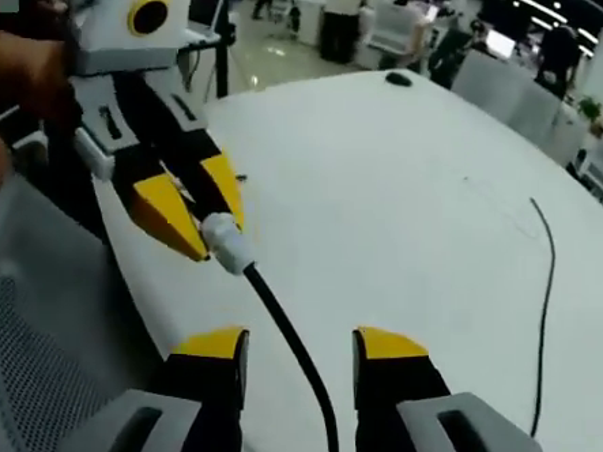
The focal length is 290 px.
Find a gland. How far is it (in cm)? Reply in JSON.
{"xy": [226, 243], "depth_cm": 13.6}
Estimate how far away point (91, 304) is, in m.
0.23
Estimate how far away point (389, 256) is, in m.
0.36
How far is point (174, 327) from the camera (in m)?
0.26
